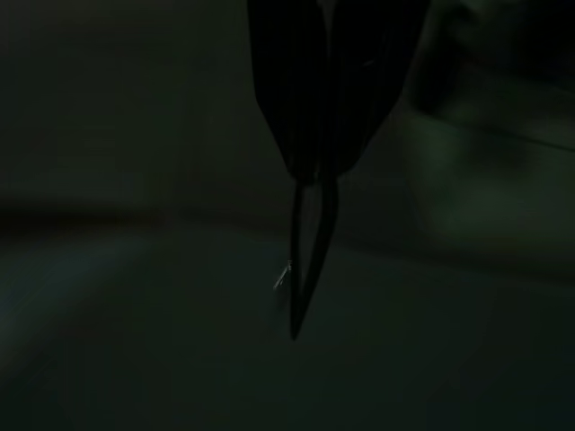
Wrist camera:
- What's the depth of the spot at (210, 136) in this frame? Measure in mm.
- 821 mm
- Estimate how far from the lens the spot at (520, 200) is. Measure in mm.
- 836 mm
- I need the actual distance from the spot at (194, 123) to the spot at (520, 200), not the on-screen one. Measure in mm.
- 786 mm
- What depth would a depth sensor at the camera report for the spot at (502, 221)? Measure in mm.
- 840 mm
